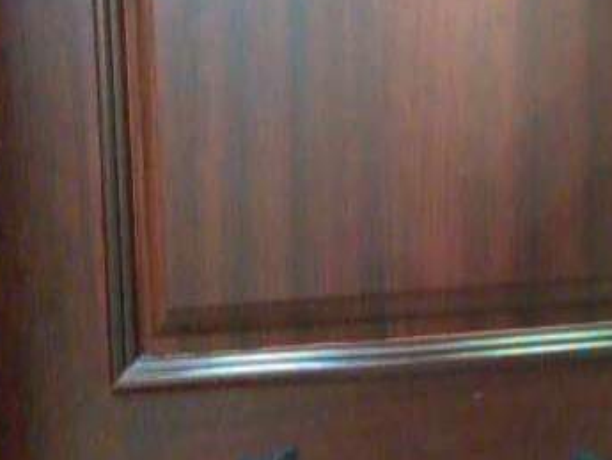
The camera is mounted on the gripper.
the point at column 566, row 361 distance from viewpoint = 401 mm
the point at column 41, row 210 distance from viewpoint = 493 mm
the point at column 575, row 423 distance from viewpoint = 398 mm
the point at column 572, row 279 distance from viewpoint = 405 mm
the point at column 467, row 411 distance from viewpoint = 416 mm
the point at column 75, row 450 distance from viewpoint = 480 mm
